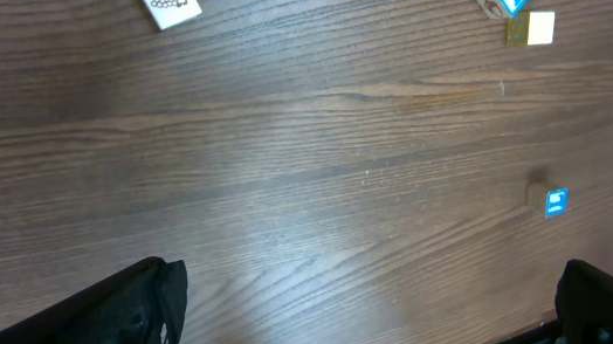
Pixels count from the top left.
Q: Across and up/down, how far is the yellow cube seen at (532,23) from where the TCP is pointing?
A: right: 16.8 cm, then up: 1.8 cm
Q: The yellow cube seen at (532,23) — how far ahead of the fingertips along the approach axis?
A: roughly 30.1 cm
